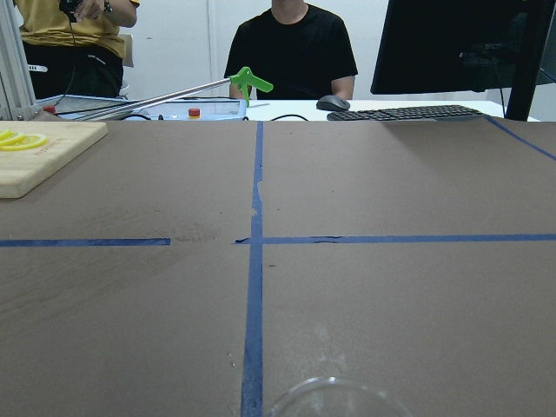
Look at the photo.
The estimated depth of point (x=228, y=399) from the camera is 20 cm.
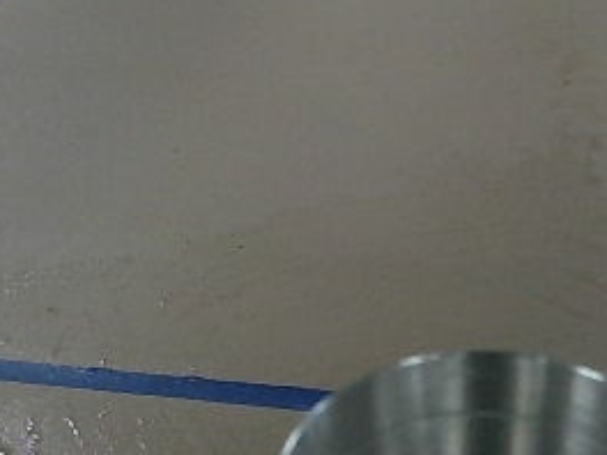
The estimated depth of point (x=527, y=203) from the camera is 41 cm.
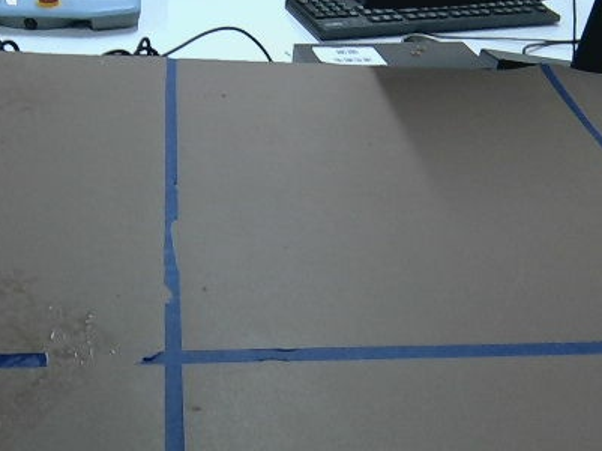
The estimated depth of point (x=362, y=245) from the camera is 50 cm.
